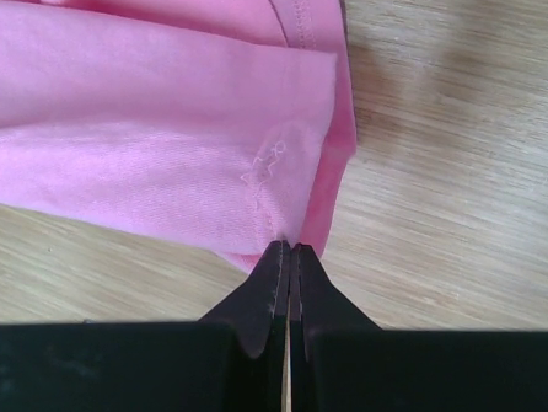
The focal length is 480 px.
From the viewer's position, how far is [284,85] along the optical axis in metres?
0.208

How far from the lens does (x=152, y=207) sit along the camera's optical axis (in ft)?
0.651

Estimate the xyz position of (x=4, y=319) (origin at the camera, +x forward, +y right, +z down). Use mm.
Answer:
(384, -209, 88)

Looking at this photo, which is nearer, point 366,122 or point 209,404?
point 209,404

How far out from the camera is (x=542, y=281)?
212 mm

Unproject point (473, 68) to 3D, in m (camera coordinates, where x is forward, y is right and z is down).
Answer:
(0.189, 0.081, -0.056)

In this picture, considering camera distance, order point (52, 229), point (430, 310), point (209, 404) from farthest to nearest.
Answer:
point (52, 229) → point (430, 310) → point (209, 404)

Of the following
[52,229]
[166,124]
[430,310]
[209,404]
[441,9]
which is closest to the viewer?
[209,404]

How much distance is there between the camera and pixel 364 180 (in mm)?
226

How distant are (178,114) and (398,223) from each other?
4.52 inches

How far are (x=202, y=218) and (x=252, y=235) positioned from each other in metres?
0.023

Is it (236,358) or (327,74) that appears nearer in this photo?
(236,358)

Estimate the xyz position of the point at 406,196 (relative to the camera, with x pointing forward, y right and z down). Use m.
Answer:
(0.221, 0.062, -0.005)

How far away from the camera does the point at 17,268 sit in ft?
1.157

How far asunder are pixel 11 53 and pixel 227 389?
244mm

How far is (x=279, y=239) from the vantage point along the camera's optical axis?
0.146m

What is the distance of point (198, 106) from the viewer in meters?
0.221

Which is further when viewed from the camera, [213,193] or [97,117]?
[97,117]

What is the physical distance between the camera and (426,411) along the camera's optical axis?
0.031m

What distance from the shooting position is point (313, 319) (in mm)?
85

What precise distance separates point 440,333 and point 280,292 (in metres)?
0.068

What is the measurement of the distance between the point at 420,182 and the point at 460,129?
0.030 meters

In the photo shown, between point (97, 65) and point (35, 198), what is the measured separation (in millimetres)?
67
